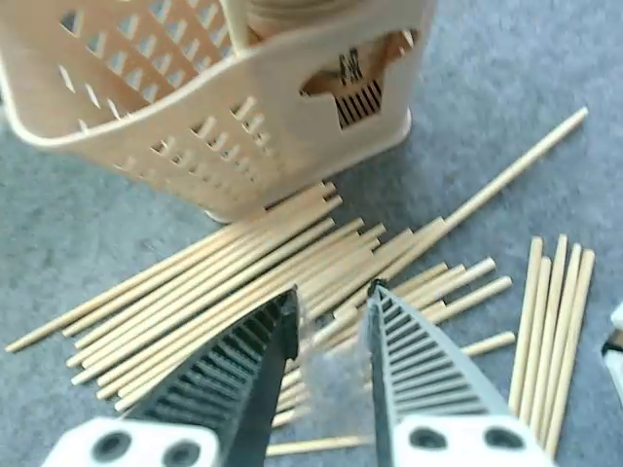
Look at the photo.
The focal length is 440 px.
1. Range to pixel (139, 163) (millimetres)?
The depth is 162mm.
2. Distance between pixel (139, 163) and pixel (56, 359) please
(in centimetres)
The distance is about 19.1cm.
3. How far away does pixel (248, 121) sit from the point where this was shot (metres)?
Somewhere near 0.170m.
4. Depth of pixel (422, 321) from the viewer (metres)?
Estimated at 0.113m.
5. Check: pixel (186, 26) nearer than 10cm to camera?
nope
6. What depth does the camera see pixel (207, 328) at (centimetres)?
That's 26.9cm.
